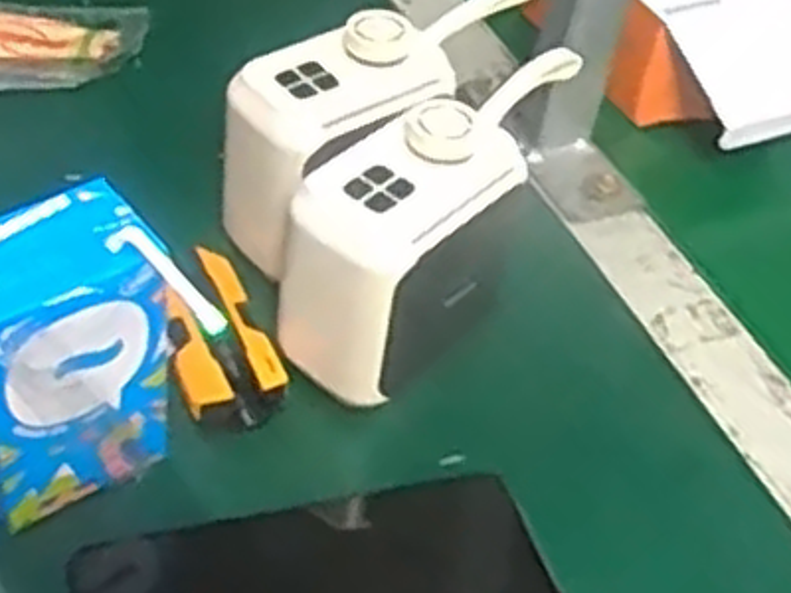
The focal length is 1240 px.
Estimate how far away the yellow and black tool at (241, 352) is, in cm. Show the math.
Edges: (191, 251), (273, 414)
True span across the view ≈ 7.1 cm
Span in the image = √((273 − 191)² + (414 − 251)²) = 182 px
Distance = focal length × true span / span in the image = 1240 × 7.1 / 182 = 48.4 cm
